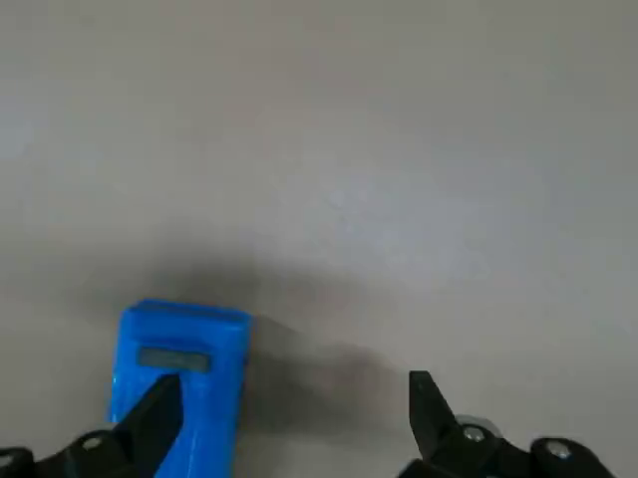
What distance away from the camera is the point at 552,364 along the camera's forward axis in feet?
0.65

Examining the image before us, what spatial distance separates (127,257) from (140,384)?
6.8cm

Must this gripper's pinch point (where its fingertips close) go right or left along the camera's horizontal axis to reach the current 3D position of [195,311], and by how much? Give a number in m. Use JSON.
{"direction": "left", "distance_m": 0.048}

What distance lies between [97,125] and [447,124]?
0.18 m

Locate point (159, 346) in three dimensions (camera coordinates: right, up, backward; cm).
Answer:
(-6.7, -4.4, -16.1)

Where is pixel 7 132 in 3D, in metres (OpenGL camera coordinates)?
(-0.163, 0.056, -0.199)

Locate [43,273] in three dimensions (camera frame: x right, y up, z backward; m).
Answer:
(-0.142, -0.017, -0.197)

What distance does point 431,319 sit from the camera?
198 mm

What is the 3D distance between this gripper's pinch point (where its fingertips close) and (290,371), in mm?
43

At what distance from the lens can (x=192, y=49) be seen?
202 mm

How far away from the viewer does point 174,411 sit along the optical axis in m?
0.13

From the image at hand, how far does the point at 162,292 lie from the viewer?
197 mm

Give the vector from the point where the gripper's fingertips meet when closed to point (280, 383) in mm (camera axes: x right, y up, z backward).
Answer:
(-12, -18, -40)

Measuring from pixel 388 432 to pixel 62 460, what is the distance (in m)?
0.15

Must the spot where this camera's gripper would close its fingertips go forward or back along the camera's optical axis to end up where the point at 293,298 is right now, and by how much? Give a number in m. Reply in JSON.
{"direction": "forward", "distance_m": 0.042}

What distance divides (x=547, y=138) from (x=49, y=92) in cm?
26.3

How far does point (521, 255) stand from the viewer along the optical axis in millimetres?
200

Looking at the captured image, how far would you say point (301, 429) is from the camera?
195 mm

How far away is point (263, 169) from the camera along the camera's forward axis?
200mm

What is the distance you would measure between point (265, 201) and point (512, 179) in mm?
130

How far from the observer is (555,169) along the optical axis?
0.20 m

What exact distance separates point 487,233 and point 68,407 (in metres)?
0.23
